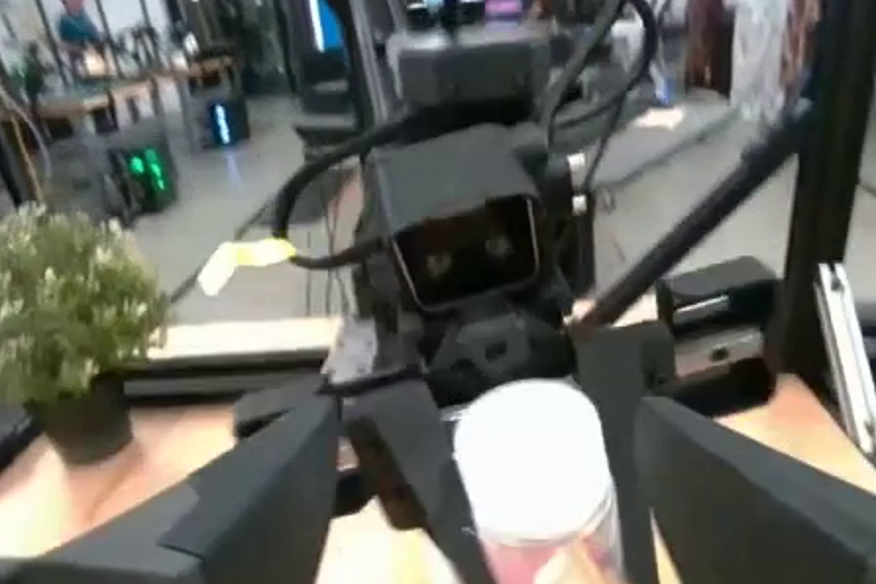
offset fingertips→the bottle located at (539, 465), gripper frame, all three axes
(in centimeters) Positive means right and down and forward.
(1.4, 1.9, 2.1)
